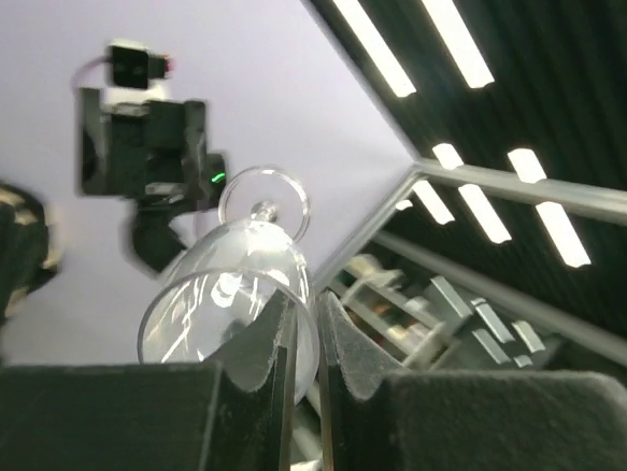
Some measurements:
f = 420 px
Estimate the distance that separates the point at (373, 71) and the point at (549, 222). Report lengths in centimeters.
174.0 centimeters.
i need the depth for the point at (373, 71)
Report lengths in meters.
3.225 meters.
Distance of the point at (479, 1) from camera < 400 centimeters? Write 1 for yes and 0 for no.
1
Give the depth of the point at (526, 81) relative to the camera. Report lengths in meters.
2.203 meters.
